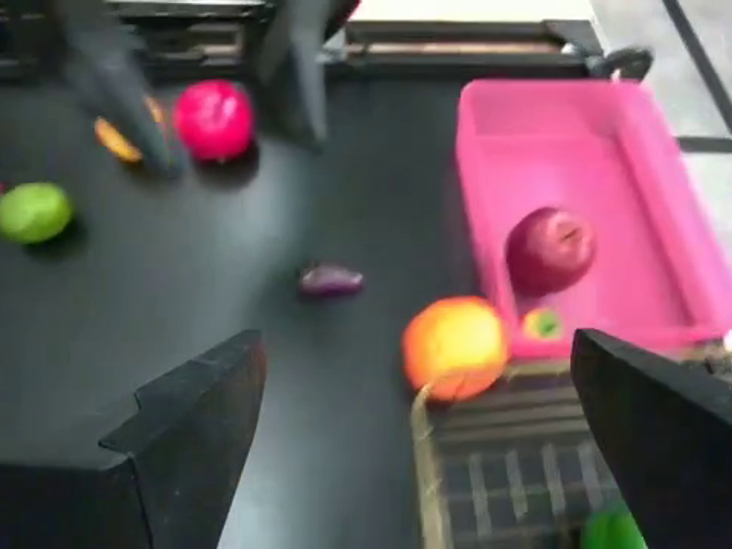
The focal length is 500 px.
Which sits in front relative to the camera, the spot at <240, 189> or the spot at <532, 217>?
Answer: The spot at <532, 217>.
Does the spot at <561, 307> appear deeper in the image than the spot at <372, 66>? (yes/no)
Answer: No.
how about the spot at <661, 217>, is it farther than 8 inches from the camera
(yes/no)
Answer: Yes.
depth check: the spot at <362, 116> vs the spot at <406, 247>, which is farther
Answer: The spot at <362, 116>.
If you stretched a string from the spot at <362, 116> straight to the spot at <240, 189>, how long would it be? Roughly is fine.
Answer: 6 inches.
